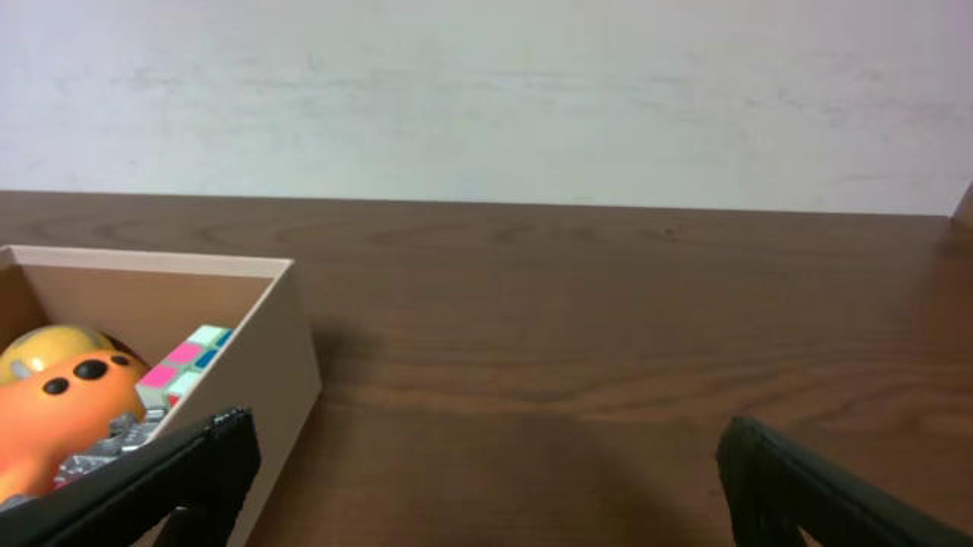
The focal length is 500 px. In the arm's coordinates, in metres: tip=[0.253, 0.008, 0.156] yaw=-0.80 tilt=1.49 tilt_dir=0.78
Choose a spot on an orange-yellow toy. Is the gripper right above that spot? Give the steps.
Orange-yellow toy: pixel (55, 342)
Spot straight below the gripper: below the picture
Offset right in the picture ≈ -0.261 m
Offset up in the picture ≈ 0.166 m
Picture right, in the arm's axes = (cos(yaw), sin(yaw)) = (cos(-0.80), sin(-0.80)) = (0.697, -0.717)
Picture up, in the arm's axes = (-sin(yaw), cos(yaw)) = (0.717, 0.697)
Move = offset right × picture right + offset up × picture up = -0.261 × (0.697, -0.717) + 0.166 × (0.717, 0.697) = (-0.063, 0.303) m
Target = tip + move = (0.253, 0.008) + (-0.063, 0.303) = (0.190, 0.311) m
Distance to move = √((-0.063)² + 0.303²) = 0.309 m
Lined up (within 0.02 m)? 0.309 ≥ 0.02, so no
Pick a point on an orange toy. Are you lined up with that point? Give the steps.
Orange toy: pixel (63, 403)
Spot straight below the gripper: below the picture
Offset right in the picture ≈ -0.212 m
Offset up in the picture ≈ 0.111 m
Picture right, in the arm's axes = (cos(yaw), sin(yaw)) = (cos(-0.80), sin(-0.80)) = (0.697, -0.717)
Picture up, in the arm's axes = (-sin(yaw), cos(yaw)) = (0.717, 0.697)
Move = offset right × picture right + offset up × picture up = -0.212 × (0.697, -0.717) + 0.111 × (0.717, 0.697) = (-0.068, 0.229) m
Target = tip + move = (0.253, 0.008) + (-0.068, 0.229) = (0.185, 0.237) m
Distance to move = √((-0.068)² + 0.229²) = 0.239 m
Lined up (within 0.02 m)? 0.239 ≥ 0.02, so no
